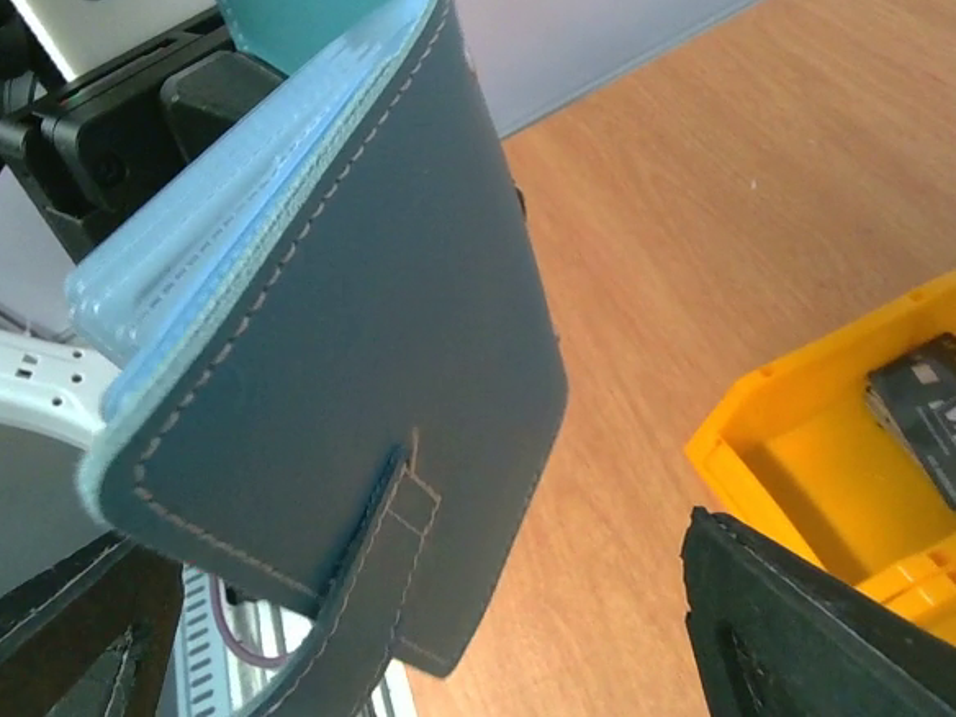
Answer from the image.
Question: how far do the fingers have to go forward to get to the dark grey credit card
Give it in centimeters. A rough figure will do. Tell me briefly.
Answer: Around 24 cm forward.

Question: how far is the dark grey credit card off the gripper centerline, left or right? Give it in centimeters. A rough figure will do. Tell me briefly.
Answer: Maybe 27 cm to the right.

